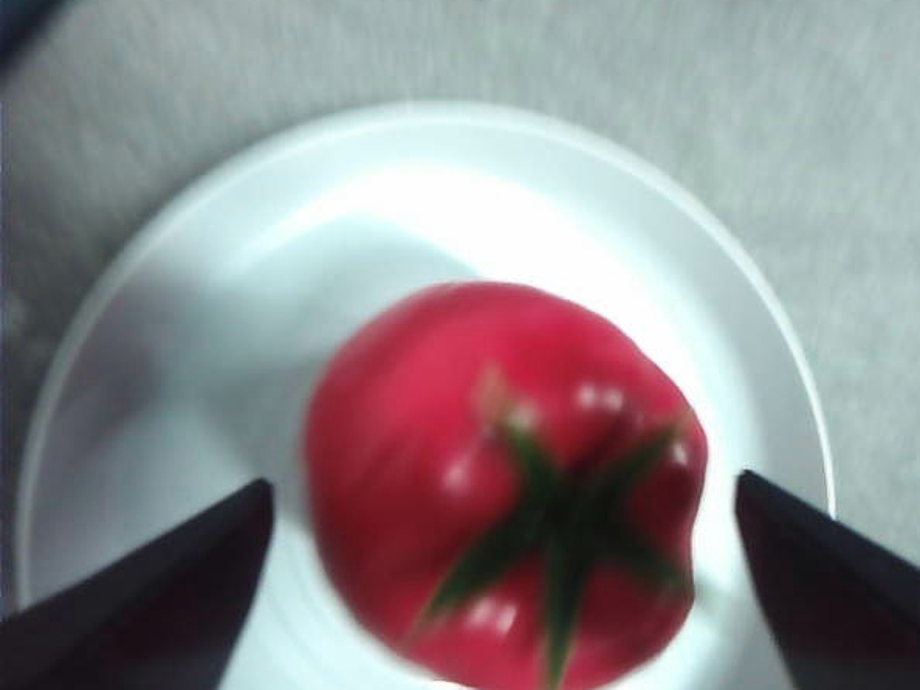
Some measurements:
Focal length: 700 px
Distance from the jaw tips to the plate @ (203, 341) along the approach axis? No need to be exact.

approximately 0.05 m

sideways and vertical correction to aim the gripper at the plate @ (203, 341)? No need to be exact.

0.07 m to the left; 0.01 m up

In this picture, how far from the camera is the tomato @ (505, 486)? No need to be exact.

approximately 0.11 m

